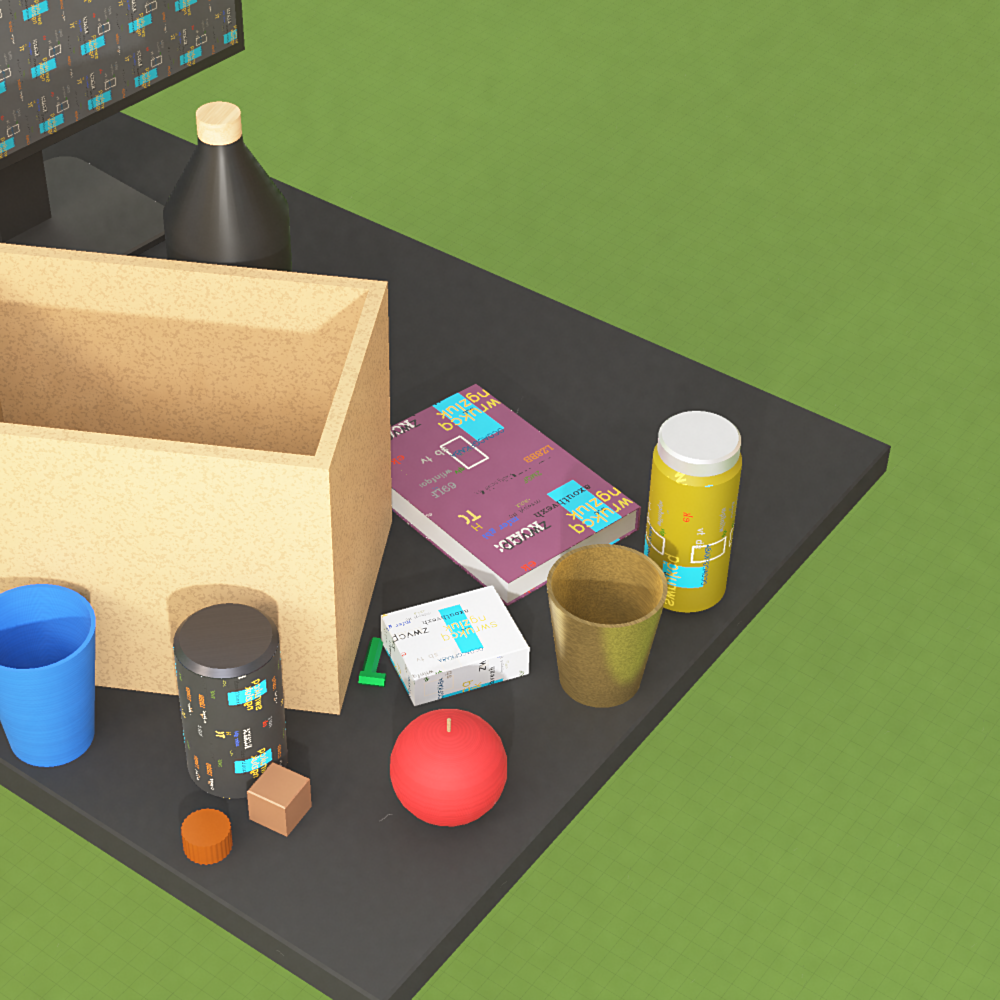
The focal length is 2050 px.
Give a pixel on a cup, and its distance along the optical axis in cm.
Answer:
(53, 693), 130.0 cm

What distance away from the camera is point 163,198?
186.7 centimetres

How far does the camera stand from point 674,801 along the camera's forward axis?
2.300 meters

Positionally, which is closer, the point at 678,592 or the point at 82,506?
the point at 82,506

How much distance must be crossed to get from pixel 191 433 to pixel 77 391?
8.7cm

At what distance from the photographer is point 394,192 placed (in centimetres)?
322.2

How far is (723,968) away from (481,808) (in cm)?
91.9

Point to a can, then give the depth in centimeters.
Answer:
(230, 697), 126.8 centimeters

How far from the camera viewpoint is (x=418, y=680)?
1.386 metres

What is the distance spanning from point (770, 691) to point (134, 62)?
1.089m

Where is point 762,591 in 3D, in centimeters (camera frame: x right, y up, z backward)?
(19.3, -6.7, -150.5)

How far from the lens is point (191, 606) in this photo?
134.6cm

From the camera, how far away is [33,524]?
1316 mm

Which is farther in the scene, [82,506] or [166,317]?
[166,317]

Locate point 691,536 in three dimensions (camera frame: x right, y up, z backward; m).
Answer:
(0.133, -0.025, -1.420)

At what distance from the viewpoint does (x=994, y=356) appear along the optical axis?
9.626 feet

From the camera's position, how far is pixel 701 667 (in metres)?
1.459

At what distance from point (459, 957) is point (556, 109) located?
1718 mm
